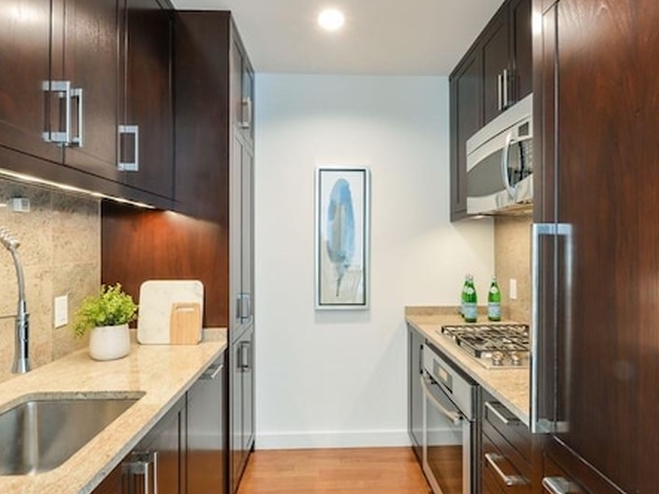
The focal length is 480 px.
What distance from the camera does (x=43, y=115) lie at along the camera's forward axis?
1.23 meters

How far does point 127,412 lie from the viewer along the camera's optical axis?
4.38 ft

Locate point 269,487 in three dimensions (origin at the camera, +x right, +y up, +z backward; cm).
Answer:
(-34, -136, -271)

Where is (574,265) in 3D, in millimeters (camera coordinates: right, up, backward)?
(499, -38, -962)

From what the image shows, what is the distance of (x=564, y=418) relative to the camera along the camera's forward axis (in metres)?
0.99

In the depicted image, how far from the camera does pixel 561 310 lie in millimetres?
1008

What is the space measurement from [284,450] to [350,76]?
257cm

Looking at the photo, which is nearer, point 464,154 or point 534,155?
point 534,155

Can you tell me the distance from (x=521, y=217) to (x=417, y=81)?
121 centimetres

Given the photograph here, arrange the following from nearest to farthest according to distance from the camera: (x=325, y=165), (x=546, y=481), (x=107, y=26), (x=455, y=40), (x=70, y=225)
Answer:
1. (x=546, y=481)
2. (x=107, y=26)
3. (x=70, y=225)
4. (x=455, y=40)
5. (x=325, y=165)

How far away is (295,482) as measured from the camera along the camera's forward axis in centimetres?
276

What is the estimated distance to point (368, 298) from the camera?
129 inches

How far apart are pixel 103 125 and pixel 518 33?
175 centimetres

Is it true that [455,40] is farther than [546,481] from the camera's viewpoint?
Yes

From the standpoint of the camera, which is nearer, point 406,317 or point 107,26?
point 107,26

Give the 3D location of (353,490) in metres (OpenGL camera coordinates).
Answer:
(0.14, -1.36, -2.67)

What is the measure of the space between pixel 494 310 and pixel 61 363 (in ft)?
7.78

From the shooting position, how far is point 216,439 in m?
2.19

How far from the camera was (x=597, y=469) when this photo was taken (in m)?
0.88

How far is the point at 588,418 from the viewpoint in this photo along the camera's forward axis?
91cm

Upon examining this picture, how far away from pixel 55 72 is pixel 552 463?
158 centimetres

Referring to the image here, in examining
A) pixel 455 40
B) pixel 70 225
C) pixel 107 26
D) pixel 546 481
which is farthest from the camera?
pixel 455 40

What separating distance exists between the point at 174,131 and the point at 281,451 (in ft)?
7.04
